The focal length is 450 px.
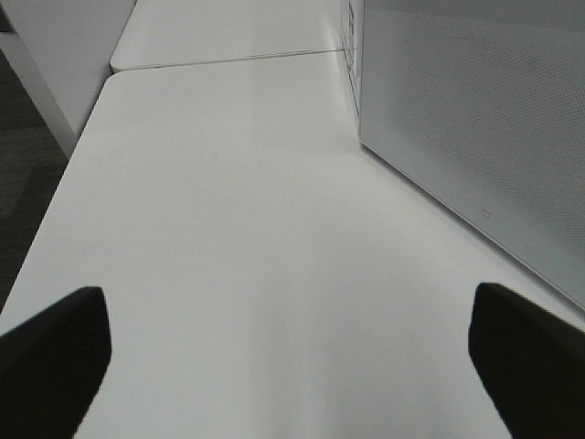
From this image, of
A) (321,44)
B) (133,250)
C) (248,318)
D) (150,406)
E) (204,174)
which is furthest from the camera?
(321,44)

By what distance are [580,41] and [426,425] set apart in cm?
27.2

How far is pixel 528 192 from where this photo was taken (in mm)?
357

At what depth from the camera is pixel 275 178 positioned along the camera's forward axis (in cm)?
51.3

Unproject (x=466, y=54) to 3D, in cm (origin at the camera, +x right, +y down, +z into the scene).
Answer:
(13.4, -11.1, 34.7)

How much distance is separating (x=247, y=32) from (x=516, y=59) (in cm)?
53.1

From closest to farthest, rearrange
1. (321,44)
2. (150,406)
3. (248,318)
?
(150,406)
(248,318)
(321,44)

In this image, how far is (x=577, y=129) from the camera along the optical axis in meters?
0.298

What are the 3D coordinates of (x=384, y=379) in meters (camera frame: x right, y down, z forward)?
(0.072, 0.138, 0.350)

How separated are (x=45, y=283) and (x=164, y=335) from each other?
143mm

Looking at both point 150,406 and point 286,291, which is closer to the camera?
point 150,406

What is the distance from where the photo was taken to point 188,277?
43.2 cm

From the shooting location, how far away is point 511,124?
0.341m

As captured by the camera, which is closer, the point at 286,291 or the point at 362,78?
the point at 286,291

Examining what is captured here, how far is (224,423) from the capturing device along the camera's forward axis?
33.9 centimetres

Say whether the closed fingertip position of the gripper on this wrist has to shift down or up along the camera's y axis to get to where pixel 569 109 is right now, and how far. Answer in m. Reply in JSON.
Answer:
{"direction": "up", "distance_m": 0.091}

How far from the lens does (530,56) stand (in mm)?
302

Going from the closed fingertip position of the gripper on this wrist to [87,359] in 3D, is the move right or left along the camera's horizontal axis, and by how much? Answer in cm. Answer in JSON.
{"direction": "left", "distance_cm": 4.8}

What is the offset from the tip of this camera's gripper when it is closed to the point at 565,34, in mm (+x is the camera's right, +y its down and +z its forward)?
(167, -132, 156)

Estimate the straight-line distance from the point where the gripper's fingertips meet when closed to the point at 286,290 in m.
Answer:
0.296

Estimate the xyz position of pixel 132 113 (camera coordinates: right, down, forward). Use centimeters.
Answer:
(-21.9, -11.9, 62.6)

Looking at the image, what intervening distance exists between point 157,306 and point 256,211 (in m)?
0.138

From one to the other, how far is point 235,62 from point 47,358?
0.649 meters

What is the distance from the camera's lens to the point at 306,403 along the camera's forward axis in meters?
0.343

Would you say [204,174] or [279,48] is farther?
[279,48]

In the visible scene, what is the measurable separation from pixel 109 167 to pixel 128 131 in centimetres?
7.0

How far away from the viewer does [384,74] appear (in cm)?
44.4
